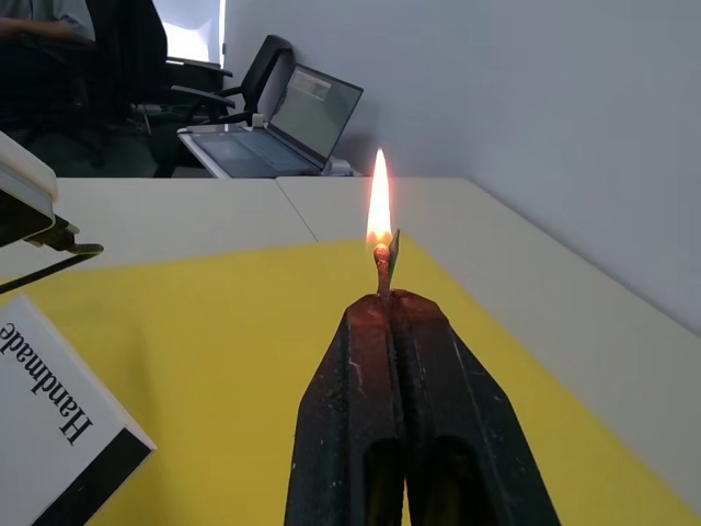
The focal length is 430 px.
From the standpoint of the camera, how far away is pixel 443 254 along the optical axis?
52.1cm

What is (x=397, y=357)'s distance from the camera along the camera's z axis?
0.075 m

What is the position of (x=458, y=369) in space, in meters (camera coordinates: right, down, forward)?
(0.017, 0.018, 0.068)

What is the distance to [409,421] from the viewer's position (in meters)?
0.064

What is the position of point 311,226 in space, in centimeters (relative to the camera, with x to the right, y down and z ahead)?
(-4.6, -4.0, 51.2)

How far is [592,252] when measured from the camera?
622mm

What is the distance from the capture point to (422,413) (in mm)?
62

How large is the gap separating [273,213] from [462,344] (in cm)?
46.6

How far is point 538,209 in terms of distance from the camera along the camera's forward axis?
69.6 centimetres

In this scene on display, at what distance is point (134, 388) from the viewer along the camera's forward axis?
26.2cm

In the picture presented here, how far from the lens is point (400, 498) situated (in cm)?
6.1

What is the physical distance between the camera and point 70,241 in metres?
0.208

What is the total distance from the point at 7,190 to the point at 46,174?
0.022 meters

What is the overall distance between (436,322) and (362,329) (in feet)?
0.045

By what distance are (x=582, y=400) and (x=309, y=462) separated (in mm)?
364

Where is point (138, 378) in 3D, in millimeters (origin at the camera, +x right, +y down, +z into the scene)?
(-134, 75, 268)
